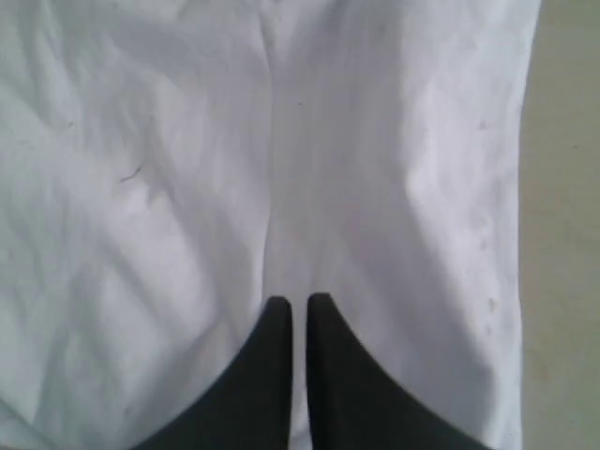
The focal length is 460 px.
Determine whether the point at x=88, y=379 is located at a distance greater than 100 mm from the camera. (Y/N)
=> Y.
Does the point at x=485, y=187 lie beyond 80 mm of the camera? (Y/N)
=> Y.
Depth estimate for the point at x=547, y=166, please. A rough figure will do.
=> Approximately 197 mm.
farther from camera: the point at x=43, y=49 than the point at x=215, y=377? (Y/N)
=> Y.
